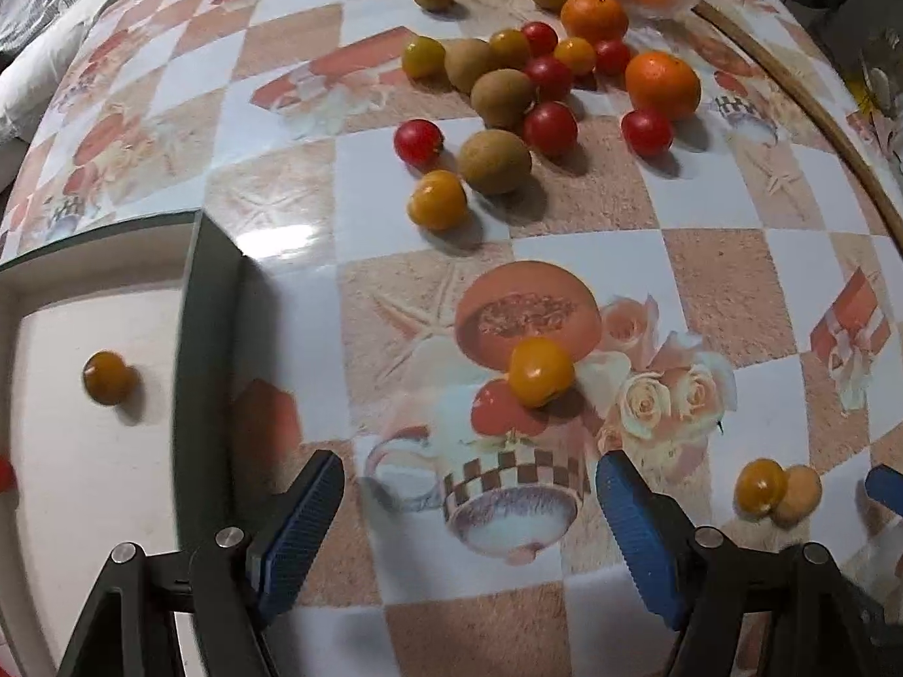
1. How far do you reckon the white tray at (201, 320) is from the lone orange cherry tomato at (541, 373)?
112 millimeters
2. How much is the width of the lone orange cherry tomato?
22 millimeters
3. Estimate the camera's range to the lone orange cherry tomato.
122 millimeters
